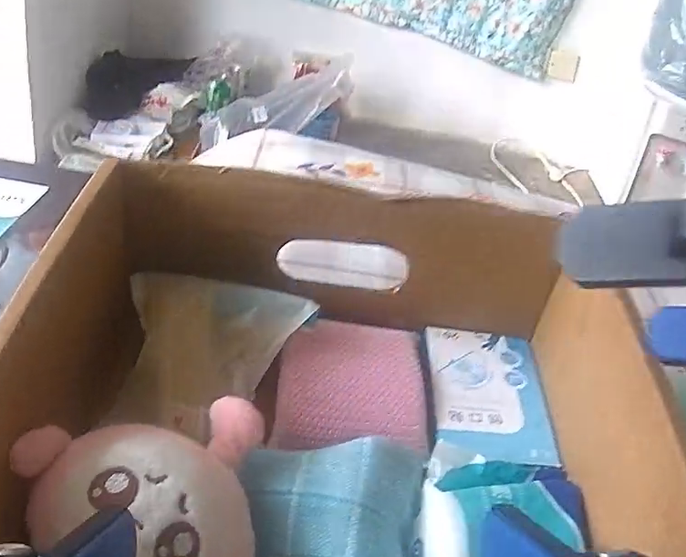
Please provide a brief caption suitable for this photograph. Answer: Plush toy and household items in a box
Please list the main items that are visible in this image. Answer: Cardboard box, plush toy, pink cloth, teal cloth, packages, plastic bags
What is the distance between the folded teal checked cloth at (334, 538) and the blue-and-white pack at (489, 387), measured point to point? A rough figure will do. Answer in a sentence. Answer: That's roughly 16 cm.
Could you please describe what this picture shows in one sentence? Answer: An open cardboard box holds a pink plush toy, folded cloths and several packages, with a cluttered surface against a white wall behind it.
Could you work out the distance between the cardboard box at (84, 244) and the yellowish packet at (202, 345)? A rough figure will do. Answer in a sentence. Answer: The distance is about 9 cm.
